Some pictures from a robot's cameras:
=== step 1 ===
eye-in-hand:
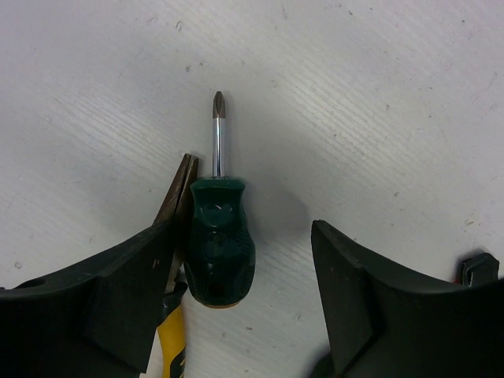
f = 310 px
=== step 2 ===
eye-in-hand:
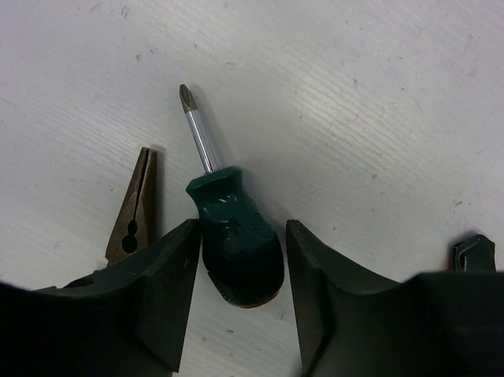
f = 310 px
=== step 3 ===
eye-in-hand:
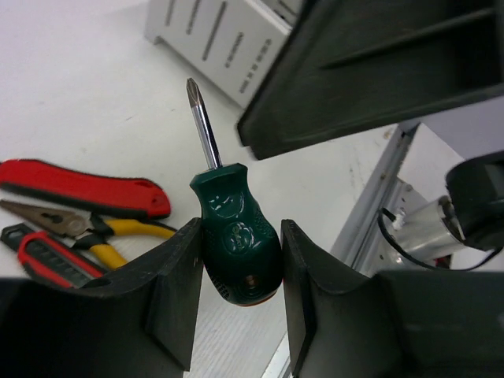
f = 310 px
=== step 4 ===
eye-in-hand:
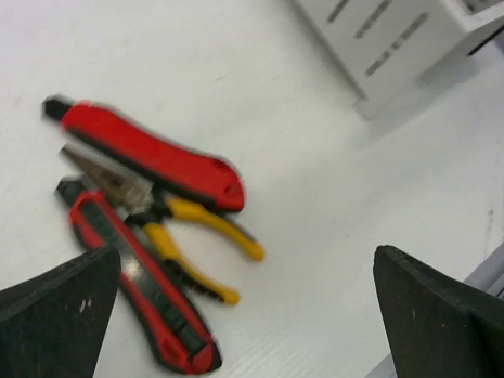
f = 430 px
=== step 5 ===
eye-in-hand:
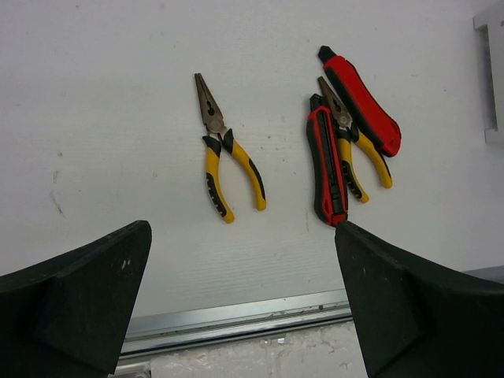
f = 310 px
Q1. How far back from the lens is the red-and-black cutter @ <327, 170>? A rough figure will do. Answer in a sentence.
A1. Relative to the camera, the red-and-black cutter @ <327, 170> sits at a depth of 358 mm.

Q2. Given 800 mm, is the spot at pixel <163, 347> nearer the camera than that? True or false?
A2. true

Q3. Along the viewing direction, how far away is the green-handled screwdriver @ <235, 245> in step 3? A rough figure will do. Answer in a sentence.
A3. Looking through the camera, the green-handled screwdriver @ <235, 245> in step 3 is about 123 mm away.

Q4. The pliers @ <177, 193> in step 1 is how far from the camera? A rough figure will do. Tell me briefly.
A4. The depth of the pliers @ <177, 193> in step 1 is 147 mm.

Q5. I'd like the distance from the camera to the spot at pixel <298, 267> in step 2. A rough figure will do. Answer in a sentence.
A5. Looking through the camera, the spot at pixel <298, 267> in step 2 is about 107 mm away.

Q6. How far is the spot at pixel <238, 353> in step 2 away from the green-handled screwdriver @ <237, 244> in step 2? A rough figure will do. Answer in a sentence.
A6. The green-handled screwdriver @ <237, 244> in step 2 lies at a distance from the spot at pixel <238, 353> in step 2 of about 79 mm.

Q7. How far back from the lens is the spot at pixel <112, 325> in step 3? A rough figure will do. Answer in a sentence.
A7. From the lens, the spot at pixel <112, 325> in step 3 is about 53 mm away.

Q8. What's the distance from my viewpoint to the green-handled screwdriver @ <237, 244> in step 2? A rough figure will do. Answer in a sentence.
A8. From the lens, the green-handled screwdriver @ <237, 244> in step 2 is about 129 mm away.

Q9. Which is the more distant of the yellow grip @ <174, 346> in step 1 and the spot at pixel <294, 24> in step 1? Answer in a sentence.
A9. Between the yellow grip @ <174, 346> in step 1 and the spot at pixel <294, 24> in step 1, the greater distance from the camera belongs to the yellow grip @ <174, 346> in step 1.

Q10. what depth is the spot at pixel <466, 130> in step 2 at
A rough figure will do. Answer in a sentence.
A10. The spot at pixel <466, 130> in step 2 is at a depth of 139 mm.

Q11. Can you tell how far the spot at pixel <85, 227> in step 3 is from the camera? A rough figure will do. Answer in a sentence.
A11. The spot at pixel <85, 227> in step 3 is at a depth of 255 mm.

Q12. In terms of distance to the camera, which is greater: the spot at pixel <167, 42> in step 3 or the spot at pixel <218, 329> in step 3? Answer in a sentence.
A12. Of the spot at pixel <167, 42> in step 3 and the spot at pixel <218, 329> in step 3, the one farther from the camera is the spot at pixel <167, 42> in step 3.

